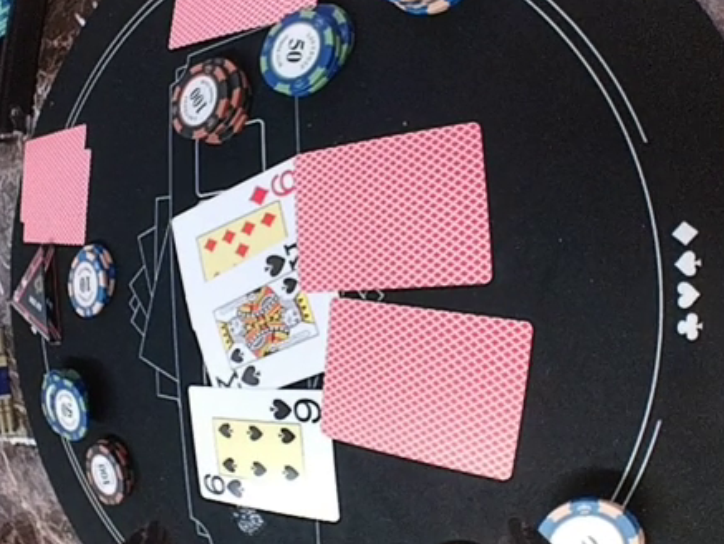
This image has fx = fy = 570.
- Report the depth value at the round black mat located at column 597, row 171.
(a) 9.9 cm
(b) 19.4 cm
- (b) 19.4 cm
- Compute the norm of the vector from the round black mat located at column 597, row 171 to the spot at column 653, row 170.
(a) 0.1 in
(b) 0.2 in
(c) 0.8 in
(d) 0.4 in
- (c) 0.8 in
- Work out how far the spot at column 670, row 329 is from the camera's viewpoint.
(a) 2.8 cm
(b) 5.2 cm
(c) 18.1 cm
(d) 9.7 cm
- (c) 18.1 cm
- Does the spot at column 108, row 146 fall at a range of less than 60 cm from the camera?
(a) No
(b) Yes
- (b) Yes
